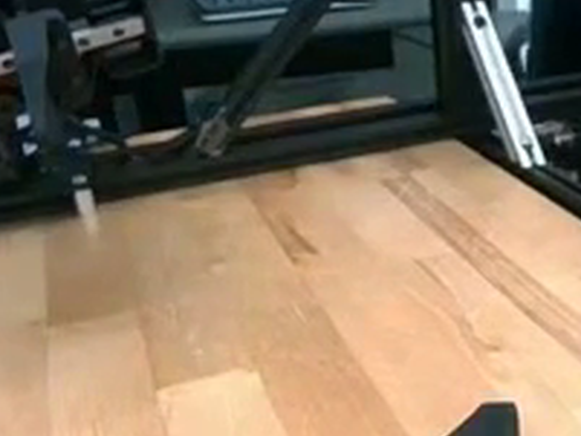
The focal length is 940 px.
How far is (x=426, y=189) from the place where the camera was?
69.9 cm

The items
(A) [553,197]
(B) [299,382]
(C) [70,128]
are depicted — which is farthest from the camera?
(A) [553,197]

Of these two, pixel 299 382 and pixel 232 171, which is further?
pixel 232 171

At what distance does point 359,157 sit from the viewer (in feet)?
2.624

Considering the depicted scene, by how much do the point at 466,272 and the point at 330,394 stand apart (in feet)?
0.468

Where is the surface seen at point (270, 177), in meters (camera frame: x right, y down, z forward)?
(-0.012, -0.032, 0.775)

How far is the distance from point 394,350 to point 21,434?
176 mm

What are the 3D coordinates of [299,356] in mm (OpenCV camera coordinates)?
(6, 71, 487)

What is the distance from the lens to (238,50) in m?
1.017

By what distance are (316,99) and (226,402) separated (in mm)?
584

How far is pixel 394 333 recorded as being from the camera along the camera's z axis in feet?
1.620

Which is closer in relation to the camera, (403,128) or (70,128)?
(70,128)

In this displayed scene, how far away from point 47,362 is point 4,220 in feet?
0.821

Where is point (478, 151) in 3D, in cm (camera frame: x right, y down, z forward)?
(15.7, -5.6, 77.3)

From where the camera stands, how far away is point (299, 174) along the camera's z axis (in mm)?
775

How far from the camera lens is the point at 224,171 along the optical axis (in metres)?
0.788

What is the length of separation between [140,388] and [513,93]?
1.312ft

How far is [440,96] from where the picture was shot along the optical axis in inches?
31.89

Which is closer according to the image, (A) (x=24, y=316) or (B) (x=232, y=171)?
(A) (x=24, y=316)

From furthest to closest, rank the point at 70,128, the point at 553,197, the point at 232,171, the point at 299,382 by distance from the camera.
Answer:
the point at 232,171 → the point at 553,197 → the point at 70,128 → the point at 299,382

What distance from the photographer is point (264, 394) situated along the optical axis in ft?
1.503

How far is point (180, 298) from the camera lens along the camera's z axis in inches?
22.74

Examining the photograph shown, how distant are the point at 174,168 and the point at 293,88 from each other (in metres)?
0.282
